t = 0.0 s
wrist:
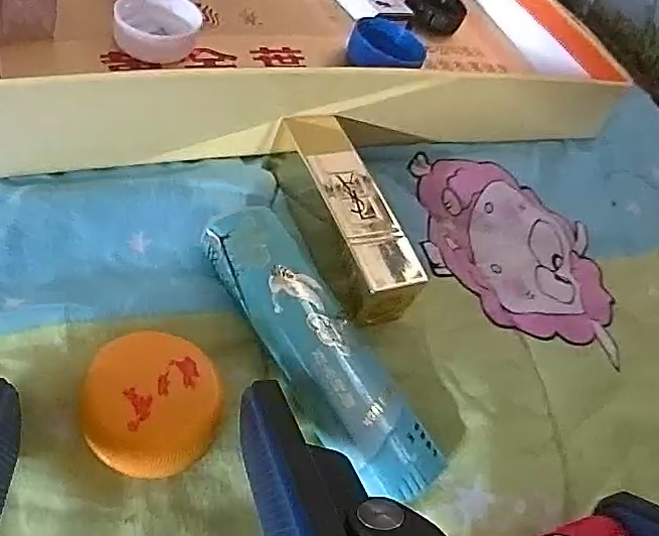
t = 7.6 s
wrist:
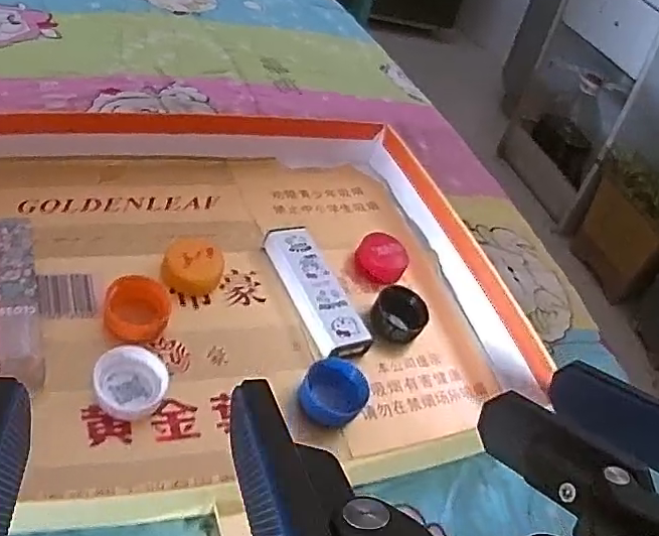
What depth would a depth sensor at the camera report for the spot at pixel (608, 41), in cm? Maybe 134.6 cm.
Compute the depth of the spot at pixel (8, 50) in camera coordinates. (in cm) About 41.5 cm.
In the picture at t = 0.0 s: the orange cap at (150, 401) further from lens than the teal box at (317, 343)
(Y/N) N.
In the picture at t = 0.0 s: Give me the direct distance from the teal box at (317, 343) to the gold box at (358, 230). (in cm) I get 3.3 cm.
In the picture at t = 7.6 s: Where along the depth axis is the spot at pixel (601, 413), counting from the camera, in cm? Somewhere near 17.8 cm.
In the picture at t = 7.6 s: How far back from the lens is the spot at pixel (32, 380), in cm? It's 22.8 cm away.
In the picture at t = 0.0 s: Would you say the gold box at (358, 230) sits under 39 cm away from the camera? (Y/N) Y.
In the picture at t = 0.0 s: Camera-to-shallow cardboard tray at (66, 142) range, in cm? Depth: 14.5 cm.
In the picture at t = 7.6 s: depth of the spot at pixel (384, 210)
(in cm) 40.0 cm, roughly.
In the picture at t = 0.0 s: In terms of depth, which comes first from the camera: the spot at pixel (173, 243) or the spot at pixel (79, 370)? The spot at pixel (79, 370), it seems.
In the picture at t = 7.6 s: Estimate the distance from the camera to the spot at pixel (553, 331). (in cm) It's 37.9 cm away.
